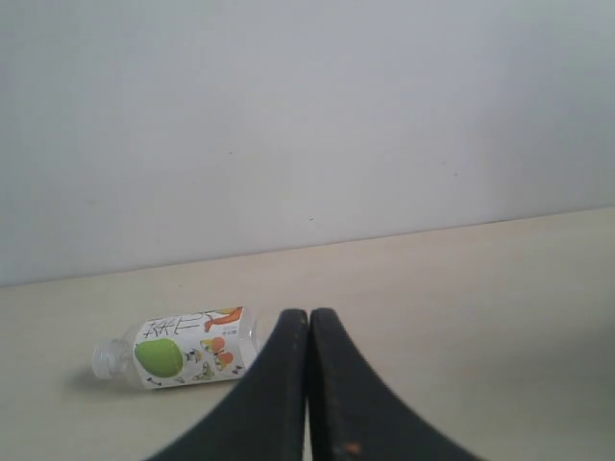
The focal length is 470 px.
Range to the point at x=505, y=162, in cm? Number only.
63.3

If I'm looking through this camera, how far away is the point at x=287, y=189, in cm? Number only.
67.2

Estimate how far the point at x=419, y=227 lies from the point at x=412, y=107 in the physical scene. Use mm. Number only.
180

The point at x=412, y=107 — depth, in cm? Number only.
60.3

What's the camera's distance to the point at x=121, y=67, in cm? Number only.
60.2

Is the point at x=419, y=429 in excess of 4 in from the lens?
No

